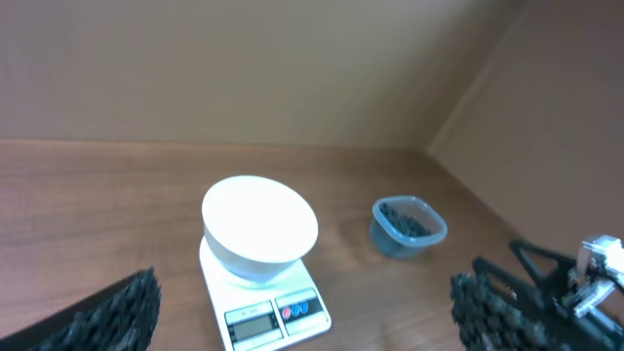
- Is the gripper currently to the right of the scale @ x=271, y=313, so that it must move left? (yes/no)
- yes
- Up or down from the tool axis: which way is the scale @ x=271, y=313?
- down
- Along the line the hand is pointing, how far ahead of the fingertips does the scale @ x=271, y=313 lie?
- approximately 22.8 centimetres
